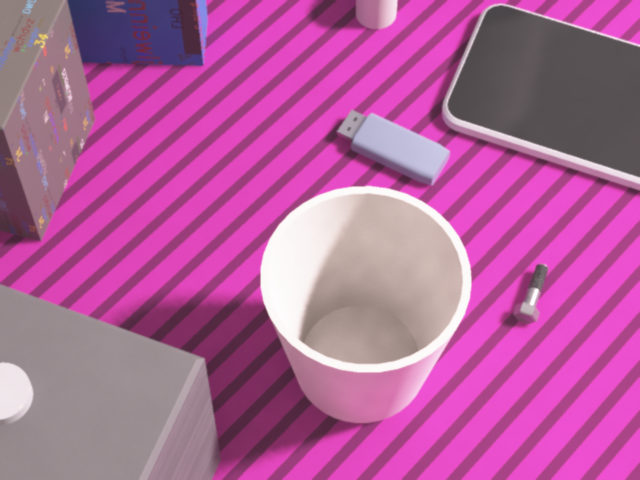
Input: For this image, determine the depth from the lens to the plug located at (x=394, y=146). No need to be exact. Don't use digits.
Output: sixty-five centimetres
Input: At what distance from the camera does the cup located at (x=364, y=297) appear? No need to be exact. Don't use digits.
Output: sixty-one centimetres
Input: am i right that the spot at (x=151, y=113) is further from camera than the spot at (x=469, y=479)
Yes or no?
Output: yes
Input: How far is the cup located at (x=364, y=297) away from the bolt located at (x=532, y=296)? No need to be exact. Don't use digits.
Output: seven centimetres
